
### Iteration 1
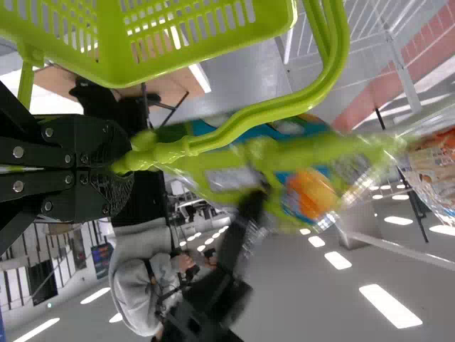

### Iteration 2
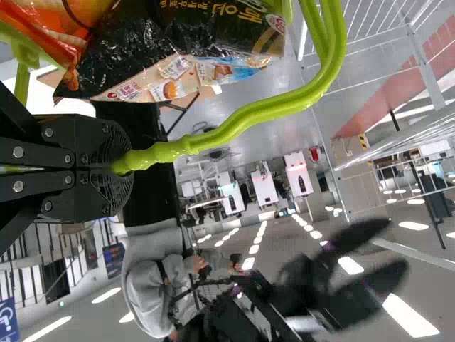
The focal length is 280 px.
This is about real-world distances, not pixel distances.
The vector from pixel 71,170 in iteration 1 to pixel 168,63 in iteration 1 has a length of 25 centimetres.
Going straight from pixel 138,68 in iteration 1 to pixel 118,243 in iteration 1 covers 126 centimetres.
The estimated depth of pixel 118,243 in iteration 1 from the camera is 144 centimetres.
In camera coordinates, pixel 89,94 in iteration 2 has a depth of 22 centimetres.
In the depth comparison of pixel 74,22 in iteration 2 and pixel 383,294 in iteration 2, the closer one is pixel 74,22 in iteration 2.
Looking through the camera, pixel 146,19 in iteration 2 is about 19 centimetres away.
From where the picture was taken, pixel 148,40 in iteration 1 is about 38 centimetres away.
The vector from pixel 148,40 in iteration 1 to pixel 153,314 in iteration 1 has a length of 141 centimetres.
